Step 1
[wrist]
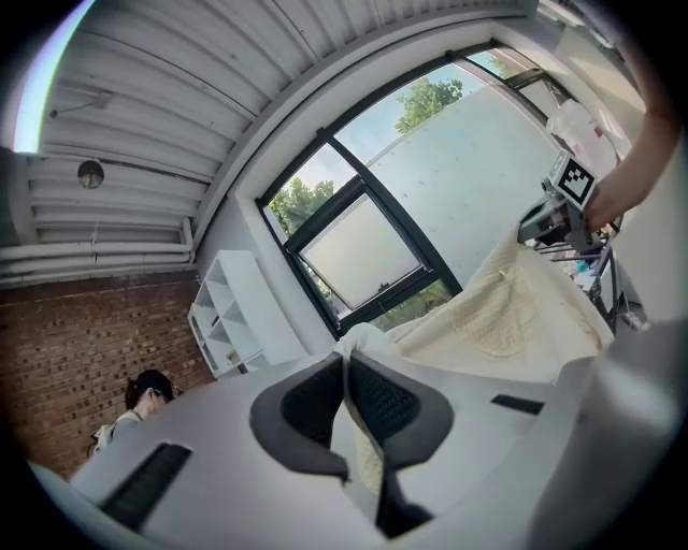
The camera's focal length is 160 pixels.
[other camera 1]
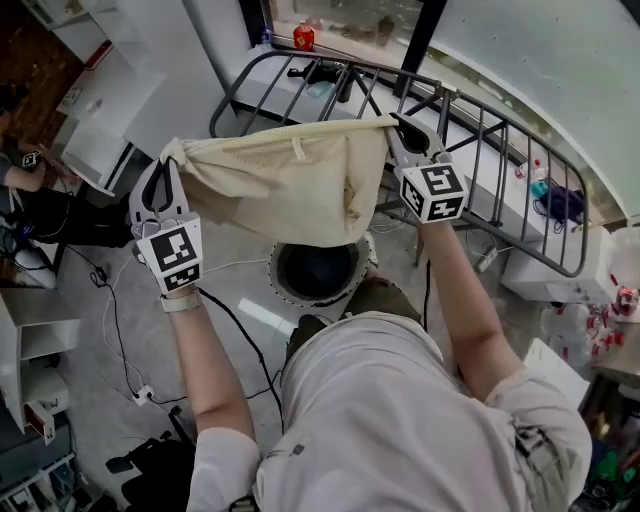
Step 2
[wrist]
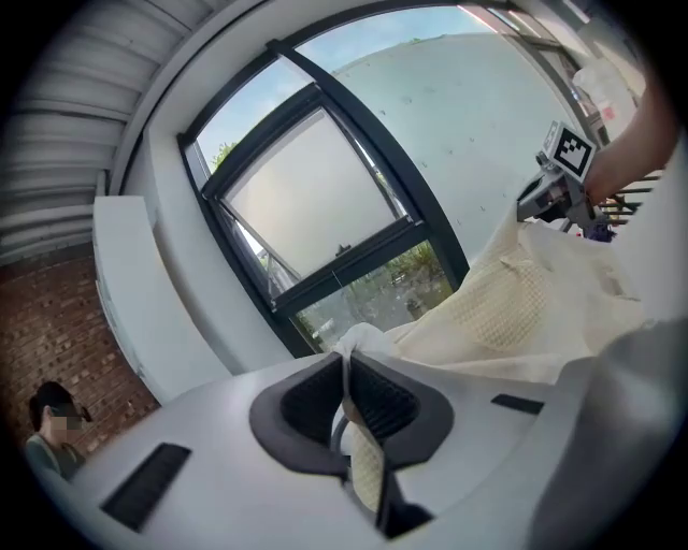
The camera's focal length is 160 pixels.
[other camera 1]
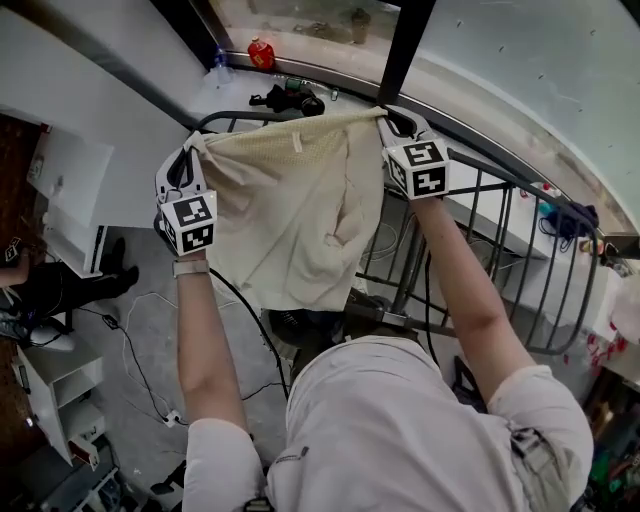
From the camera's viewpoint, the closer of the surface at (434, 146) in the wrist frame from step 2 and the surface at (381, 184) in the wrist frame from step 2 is the surface at (434, 146) in the wrist frame from step 2.
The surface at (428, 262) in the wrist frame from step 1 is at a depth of 3.2 feet.
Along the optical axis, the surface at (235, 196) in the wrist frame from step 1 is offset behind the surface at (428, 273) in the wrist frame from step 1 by 0.8 feet.
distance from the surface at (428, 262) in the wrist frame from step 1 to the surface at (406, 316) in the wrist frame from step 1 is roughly 1.5 feet
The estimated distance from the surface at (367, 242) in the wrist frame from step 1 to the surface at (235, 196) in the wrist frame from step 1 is 4.1 feet.
